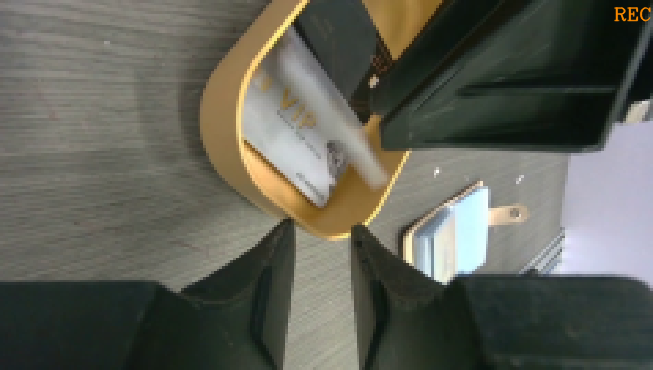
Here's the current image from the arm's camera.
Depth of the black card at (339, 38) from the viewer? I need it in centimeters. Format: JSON {"value_cm": 18.8}
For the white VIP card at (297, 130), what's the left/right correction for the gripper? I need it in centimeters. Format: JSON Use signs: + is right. {"right_cm": -1.3}
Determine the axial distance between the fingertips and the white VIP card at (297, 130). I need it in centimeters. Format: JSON {"value_cm": 5.1}
